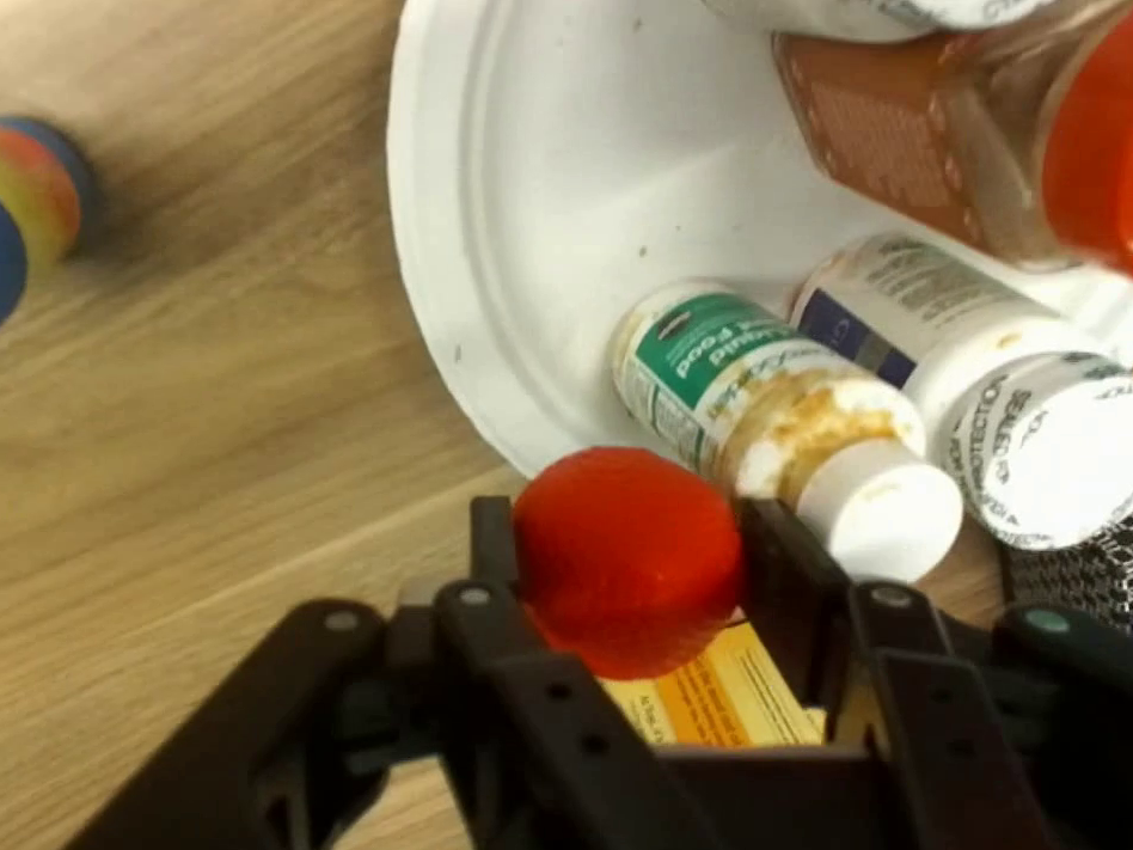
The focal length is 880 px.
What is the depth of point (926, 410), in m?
0.185
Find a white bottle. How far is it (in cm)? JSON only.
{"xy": [1048, 425], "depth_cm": 16.6}
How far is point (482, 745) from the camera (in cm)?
10.4
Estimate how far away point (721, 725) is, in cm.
26.6
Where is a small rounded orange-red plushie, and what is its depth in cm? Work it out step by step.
Position in the image: (629, 548)
Edges: (619, 447), (642, 677)
Size in the image = √((642 − 619)² + (677 − 447)²) = 231 px
Physical size ≈ 4.1 cm
Depth = focal length × physical size / size in the image = 880 × 4.1 / 231 = 15.6 cm
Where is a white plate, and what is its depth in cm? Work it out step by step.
Position in the image: (602, 173)
Edges: (414, 310), (768, 41)
Size in the image = √((768 − 414)² + (310 − 41)²) = 445 px
Physical size ≈ 10.4 cm
Depth = focal length × physical size / size in the image = 880 × 10.4 / 445 = 20.6 cm
